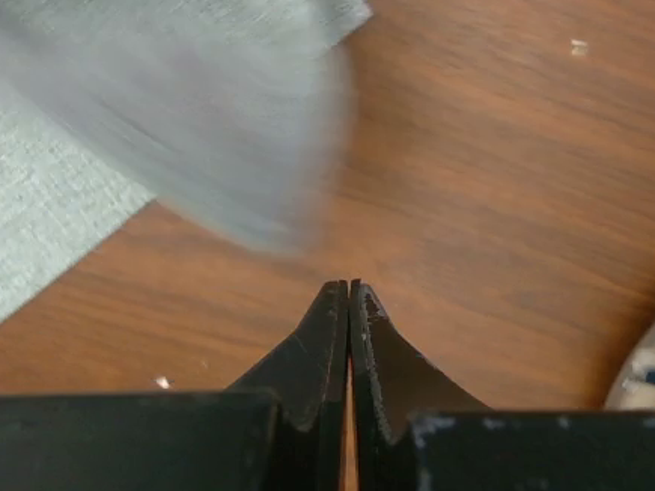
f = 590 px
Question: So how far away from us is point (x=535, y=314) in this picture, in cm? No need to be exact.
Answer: 24 centimetres

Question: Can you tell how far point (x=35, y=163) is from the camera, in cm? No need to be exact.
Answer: 23 centimetres

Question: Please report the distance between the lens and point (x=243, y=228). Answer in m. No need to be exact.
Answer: 0.23 metres

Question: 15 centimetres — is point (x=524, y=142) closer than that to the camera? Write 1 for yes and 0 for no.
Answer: 0

